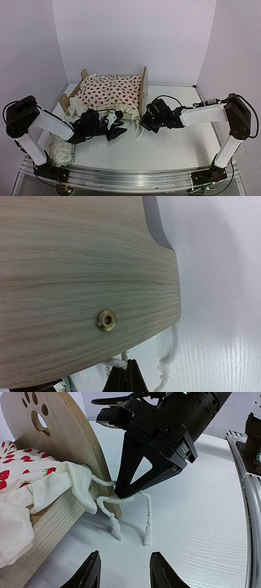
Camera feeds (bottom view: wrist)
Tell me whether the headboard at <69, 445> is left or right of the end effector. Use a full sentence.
With respect to the fingers, the headboard at <69, 445> is located on the left.

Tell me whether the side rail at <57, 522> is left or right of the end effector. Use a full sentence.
With respect to the fingers, the side rail at <57, 522> is located on the left.

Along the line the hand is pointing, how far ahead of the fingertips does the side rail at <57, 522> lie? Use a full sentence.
Moving straight along its axis, the tool tip reaches the level of the side rail at <57, 522> after 5 centimeters.

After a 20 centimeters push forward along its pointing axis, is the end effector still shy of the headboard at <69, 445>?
No.

